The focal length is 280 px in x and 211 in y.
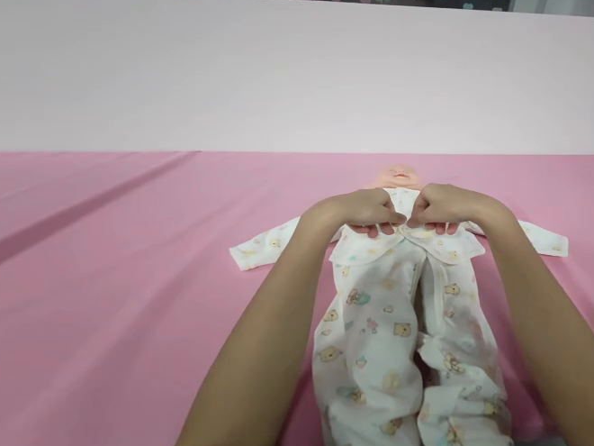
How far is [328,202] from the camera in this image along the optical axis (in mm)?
282

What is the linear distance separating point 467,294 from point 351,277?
13.4cm

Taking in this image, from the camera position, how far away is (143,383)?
0.361m

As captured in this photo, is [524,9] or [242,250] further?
[524,9]

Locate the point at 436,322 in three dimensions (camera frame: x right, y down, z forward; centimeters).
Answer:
(13.1, 13.0, 26.8)

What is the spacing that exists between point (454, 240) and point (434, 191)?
10.8 cm

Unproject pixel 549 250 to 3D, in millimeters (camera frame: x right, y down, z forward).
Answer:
(375, 69, 344)

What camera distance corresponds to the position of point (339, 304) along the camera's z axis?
0.362m

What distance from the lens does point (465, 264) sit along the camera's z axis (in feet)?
1.047

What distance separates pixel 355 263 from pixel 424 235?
0.096m

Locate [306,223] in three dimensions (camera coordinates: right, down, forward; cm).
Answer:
(0.9, 0.0, 27.6)

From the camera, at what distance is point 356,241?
0.369 meters

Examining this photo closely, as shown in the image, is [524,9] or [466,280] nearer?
[466,280]

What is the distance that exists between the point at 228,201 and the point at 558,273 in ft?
2.088

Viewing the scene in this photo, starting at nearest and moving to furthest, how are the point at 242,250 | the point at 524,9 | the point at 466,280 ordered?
the point at 466,280
the point at 242,250
the point at 524,9

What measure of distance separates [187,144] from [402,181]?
0.699m

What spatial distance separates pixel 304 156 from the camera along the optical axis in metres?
0.828

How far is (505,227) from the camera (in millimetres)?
204

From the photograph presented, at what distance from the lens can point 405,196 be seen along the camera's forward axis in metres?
0.387

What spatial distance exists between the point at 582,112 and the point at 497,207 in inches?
27.27

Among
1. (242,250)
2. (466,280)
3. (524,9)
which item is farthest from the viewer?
(524,9)

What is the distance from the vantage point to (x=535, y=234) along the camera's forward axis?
1.236 ft
